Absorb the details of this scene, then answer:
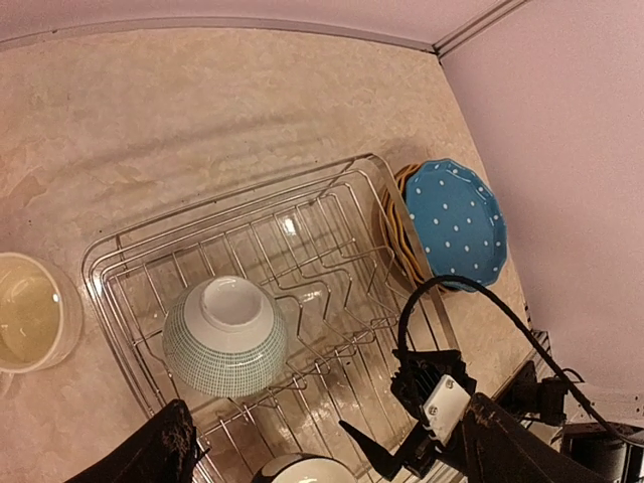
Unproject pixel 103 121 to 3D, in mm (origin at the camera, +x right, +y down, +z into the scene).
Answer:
(-239, -131, 320)

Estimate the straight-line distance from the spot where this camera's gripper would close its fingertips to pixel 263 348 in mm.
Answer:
174

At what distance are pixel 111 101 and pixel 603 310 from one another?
93.4 cm

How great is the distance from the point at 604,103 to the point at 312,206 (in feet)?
1.985

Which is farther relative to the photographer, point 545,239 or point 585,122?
point 545,239

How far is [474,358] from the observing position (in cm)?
56.2

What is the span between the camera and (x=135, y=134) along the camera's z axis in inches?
13.35

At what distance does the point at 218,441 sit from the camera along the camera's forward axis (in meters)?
0.321

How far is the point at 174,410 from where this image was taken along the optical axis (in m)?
0.085

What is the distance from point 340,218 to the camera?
0.462 m

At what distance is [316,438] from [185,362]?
218mm

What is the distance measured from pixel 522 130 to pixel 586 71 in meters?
0.199

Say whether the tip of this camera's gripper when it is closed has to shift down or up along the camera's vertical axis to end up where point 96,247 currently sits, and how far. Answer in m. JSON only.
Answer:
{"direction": "up", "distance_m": 0.046}

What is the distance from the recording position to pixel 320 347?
0.409 meters

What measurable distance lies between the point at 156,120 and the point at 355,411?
1.386ft

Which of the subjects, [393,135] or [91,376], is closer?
[91,376]

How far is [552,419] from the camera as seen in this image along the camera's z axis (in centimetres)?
50.2

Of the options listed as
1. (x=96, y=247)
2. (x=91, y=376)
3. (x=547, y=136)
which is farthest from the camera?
(x=547, y=136)

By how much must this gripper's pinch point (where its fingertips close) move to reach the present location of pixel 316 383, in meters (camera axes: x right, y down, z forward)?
(-0.009, 0.115, 0.301)

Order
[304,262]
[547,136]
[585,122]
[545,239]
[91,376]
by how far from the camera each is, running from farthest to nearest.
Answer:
1. [545,239]
2. [547,136]
3. [585,122]
4. [304,262]
5. [91,376]

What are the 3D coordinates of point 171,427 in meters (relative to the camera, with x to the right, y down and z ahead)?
(-0.040, 0.049, 0.080)

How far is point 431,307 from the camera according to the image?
1.720 ft

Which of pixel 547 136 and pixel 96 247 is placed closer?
pixel 96 247

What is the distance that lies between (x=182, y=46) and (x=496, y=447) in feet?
1.610

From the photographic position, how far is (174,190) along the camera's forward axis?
35.4cm

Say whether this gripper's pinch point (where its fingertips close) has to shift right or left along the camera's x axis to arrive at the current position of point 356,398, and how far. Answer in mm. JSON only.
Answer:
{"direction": "right", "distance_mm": 41}

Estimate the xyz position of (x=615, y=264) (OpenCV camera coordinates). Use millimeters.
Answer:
(600, 45, 557)
